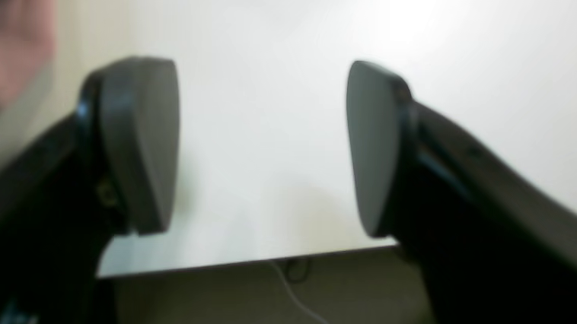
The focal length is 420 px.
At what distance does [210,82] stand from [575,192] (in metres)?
0.188

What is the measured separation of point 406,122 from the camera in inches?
3.21

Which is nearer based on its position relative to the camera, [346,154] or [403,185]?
[403,185]

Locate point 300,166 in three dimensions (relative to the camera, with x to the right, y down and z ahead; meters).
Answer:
(0.005, 0.002, 0.183)

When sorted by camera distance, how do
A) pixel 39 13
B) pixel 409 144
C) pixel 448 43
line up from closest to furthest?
pixel 409 144, pixel 39 13, pixel 448 43

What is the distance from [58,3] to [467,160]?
0.518 ft

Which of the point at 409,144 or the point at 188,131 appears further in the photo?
the point at 188,131

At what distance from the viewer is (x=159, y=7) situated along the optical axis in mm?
164

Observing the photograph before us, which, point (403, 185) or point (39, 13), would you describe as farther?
point (39, 13)

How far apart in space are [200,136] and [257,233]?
0.048 metres

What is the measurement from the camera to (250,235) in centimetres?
17.9

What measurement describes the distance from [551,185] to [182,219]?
178 mm

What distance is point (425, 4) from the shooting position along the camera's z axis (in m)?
0.193

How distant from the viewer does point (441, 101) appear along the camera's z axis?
198 millimetres

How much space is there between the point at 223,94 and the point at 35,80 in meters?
0.073

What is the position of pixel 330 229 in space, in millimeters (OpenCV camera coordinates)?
(18, 29, 188)

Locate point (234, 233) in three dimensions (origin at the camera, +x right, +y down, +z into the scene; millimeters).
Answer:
(-23, 30, 177)

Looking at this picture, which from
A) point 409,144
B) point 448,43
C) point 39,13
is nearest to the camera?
point 409,144

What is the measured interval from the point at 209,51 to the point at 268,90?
0.098ft

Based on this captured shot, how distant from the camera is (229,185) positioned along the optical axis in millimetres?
176

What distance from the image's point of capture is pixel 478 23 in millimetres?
200

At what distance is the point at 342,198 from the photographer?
0.618ft

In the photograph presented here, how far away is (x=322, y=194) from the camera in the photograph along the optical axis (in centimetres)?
18.6
